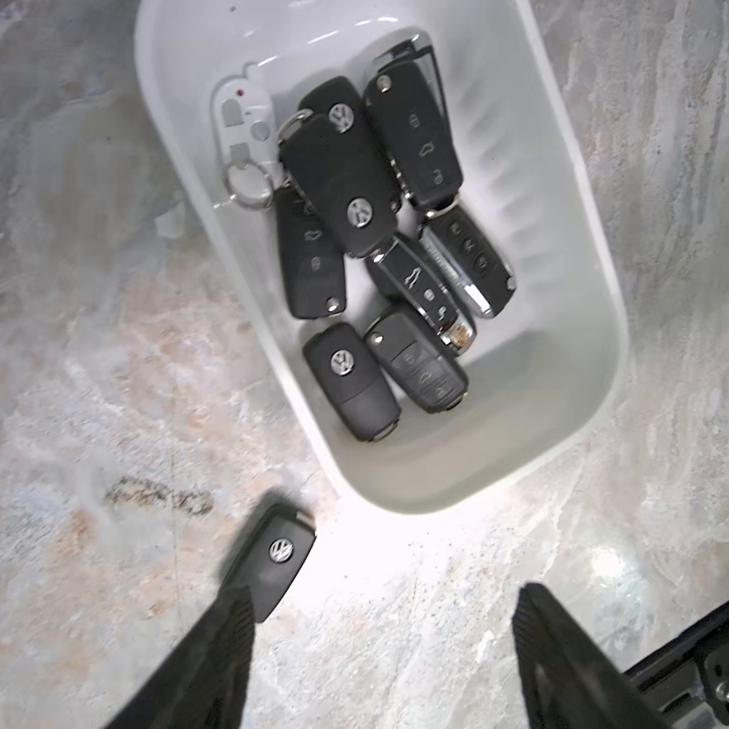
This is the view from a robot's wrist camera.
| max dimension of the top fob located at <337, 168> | 0.082 metres |
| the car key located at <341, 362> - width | 0.033 metres |
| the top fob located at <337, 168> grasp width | 0.045 metres |
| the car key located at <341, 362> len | 0.067 metres |
